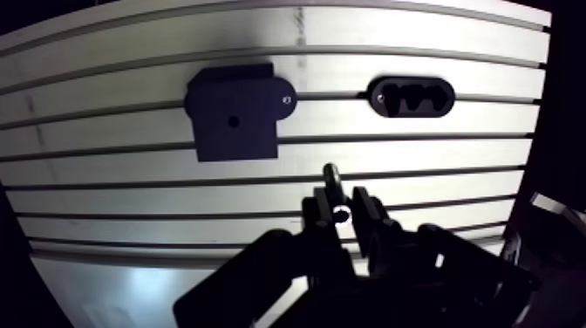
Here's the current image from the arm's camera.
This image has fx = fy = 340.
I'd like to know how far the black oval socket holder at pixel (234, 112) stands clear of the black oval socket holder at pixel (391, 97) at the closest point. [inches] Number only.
3
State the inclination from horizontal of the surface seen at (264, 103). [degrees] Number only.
2
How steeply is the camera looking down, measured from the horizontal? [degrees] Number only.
63
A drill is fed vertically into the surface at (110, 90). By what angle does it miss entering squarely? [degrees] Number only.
0
